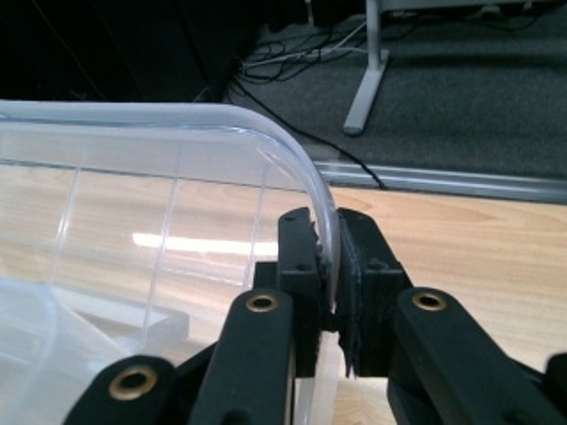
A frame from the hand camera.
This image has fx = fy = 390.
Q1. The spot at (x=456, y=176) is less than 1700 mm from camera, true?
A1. yes

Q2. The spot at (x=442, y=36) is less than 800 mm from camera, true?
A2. no

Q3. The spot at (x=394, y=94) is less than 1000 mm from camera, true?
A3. no

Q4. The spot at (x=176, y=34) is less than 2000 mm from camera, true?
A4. yes

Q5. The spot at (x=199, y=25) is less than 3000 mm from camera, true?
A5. yes

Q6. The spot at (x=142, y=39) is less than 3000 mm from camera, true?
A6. yes

